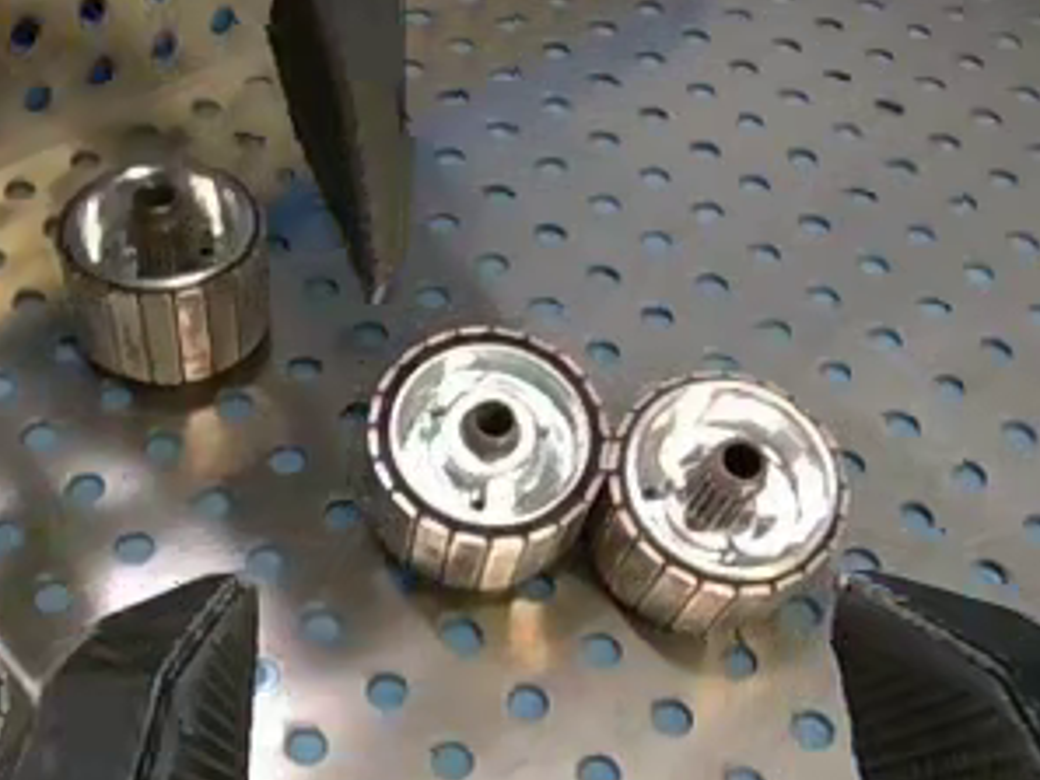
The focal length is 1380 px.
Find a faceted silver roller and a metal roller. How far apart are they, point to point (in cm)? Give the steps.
Faceted silver roller: pixel (484, 435), depth ≈ 21.6 cm
Metal roller: pixel (726, 487), depth ≈ 20.5 cm
Gap in the image plane ≈ 3.6 cm
Depth gap = 21.6 − 20.5 = 1.1 cm
Straight-line distance = √(gap in the image plane² + depth gap²) = √(3.6² + 1.1²) = 3.8 cm
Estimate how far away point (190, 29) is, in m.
0.29
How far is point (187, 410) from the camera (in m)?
0.25
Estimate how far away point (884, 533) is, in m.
0.23
